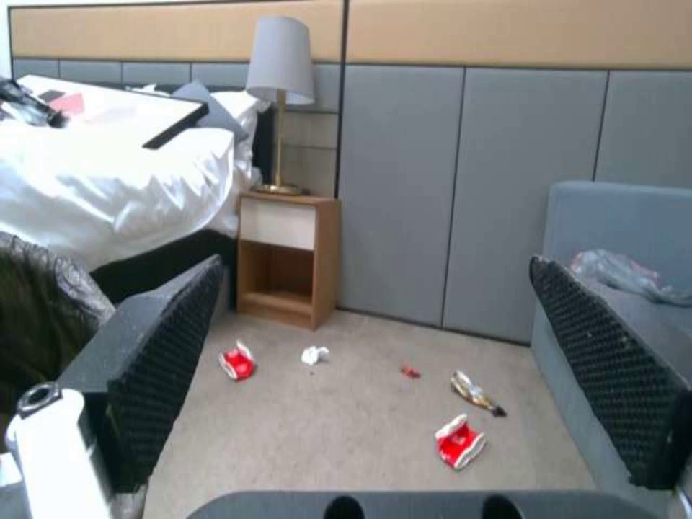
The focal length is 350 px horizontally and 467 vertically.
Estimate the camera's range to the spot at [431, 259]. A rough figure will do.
1.7 metres
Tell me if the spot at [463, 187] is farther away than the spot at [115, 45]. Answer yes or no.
no
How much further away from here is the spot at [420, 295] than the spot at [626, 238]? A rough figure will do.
0.4 metres
